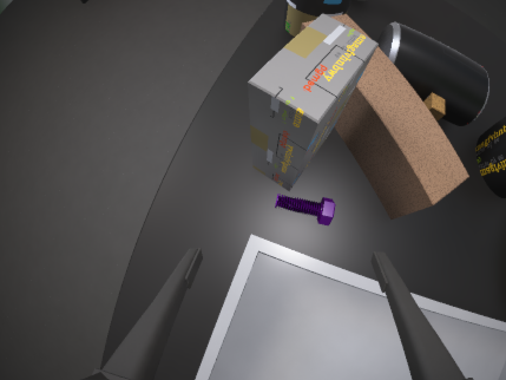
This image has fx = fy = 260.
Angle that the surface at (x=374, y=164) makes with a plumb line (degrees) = 0
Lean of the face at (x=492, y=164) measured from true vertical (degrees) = 4
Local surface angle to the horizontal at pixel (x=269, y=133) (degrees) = 90
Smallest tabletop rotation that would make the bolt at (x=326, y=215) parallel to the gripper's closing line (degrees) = 10
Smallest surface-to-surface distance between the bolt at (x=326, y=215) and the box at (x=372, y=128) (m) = 0.041
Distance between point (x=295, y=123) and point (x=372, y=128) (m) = 0.088
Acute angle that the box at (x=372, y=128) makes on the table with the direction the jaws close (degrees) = 59
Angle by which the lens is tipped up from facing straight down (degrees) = 15
